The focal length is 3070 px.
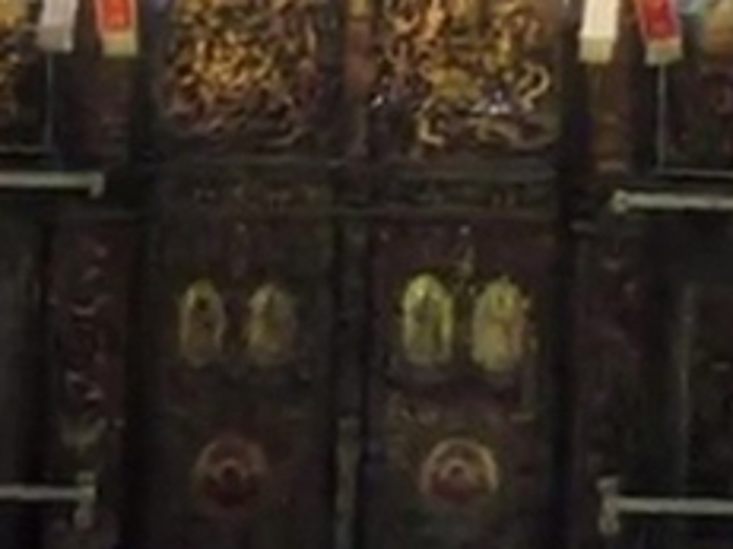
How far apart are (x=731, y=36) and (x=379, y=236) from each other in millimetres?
878

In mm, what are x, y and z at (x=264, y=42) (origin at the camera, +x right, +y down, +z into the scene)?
(-218, -497, 6577)

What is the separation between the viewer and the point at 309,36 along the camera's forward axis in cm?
658

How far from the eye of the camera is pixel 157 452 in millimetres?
6621

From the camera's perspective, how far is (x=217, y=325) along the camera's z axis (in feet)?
21.7

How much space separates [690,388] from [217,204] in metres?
1.10

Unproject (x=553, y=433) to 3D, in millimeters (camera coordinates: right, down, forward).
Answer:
(404, 342, 6640)

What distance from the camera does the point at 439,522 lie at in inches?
261

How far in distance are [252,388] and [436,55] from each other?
82cm

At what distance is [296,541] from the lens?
6656mm

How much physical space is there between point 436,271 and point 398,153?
0.27m

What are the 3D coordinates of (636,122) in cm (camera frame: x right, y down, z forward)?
(58, -33, 656)

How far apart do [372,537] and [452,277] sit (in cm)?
59

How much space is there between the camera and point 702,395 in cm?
665

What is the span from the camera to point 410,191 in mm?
6608

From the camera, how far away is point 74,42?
6.44 meters

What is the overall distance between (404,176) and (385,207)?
0.08 m

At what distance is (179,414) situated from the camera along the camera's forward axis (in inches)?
260
